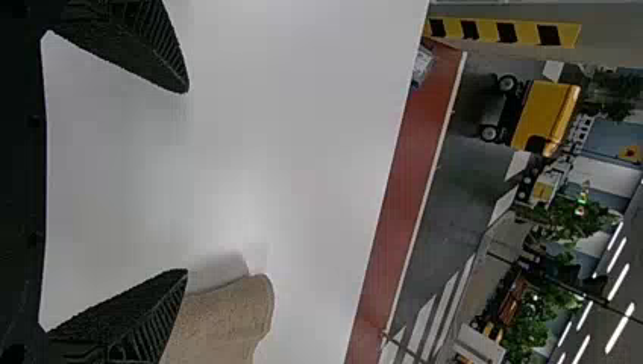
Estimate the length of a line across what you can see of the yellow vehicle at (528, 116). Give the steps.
True span ≈ 71.5 cm
Edges: (520, 149), (537, 80)
Span in the image = sqrt((537 - 520)^2 + (149 - 80)^2) = 71 px
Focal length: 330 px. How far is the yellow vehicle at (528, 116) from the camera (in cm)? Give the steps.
Distance = focal length * true span / span in the image = 330 * 71.5 / 71 = 332.3 cm
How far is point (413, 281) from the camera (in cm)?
366.2
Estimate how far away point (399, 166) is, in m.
2.481
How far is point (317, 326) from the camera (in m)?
0.495
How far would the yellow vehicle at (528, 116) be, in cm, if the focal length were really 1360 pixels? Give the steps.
Distance = focal length * true span / span in the image = 1360 * 71.5 / 71 = 1369.6 cm
